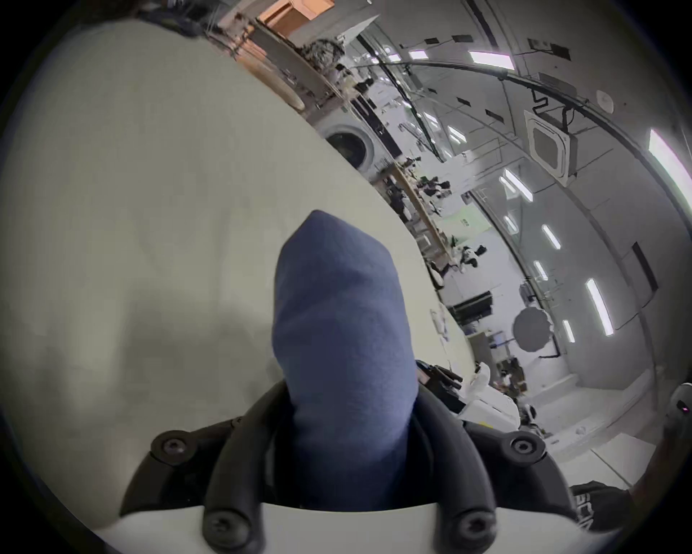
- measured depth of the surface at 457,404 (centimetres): 26.5
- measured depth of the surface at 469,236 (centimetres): 455.0
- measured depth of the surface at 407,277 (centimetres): 81.4
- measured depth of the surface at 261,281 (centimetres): 23.7
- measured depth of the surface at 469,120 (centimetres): 540.6
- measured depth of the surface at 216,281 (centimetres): 18.6
